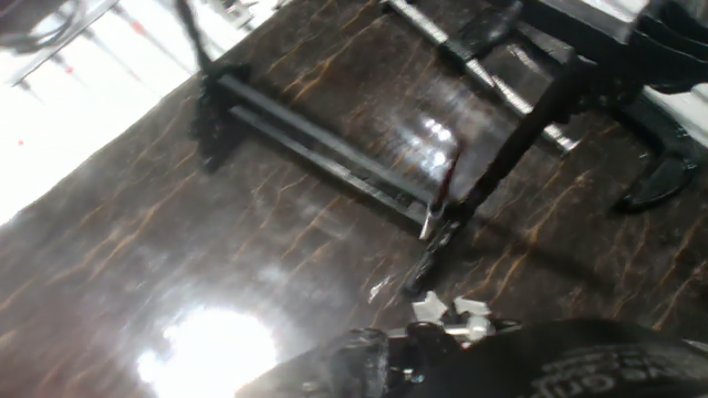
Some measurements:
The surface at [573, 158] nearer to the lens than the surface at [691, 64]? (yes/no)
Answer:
No.
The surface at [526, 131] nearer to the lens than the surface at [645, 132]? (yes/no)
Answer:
Yes.
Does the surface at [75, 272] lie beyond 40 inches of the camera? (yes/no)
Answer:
No.
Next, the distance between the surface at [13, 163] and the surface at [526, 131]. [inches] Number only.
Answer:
20.0
